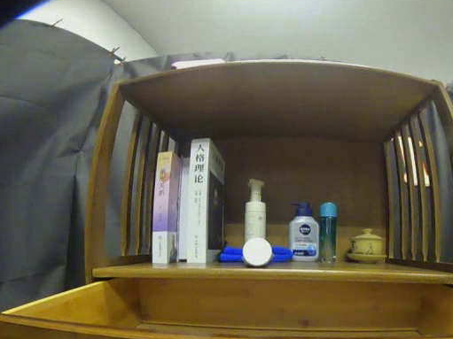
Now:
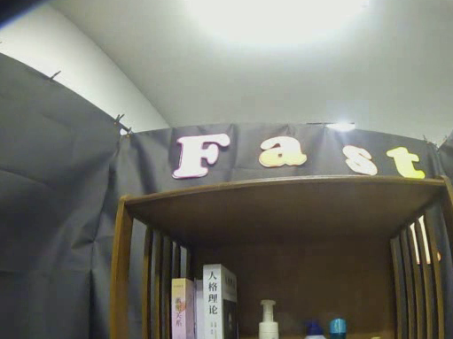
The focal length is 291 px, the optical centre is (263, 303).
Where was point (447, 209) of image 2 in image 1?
[442, 111]
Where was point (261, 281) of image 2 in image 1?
[251, 171]
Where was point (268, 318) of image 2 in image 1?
[255, 198]
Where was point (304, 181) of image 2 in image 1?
[301, 64]
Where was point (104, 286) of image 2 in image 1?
[87, 191]
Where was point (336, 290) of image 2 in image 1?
[327, 185]
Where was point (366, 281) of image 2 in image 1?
[358, 179]
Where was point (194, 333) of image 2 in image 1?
[177, 205]
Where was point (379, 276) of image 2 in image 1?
[372, 176]
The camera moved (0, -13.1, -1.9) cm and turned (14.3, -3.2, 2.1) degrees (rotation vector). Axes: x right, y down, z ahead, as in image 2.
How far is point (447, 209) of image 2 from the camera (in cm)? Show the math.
Match in image 1: (442, 111)
Lens distortion: too large to triangulate
Estimated depth: about 38.3 cm
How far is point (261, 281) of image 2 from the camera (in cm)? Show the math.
Match in image 1: (251, 171)
Lens distortion: too large to triangulate
Estimated depth: about 72.7 cm
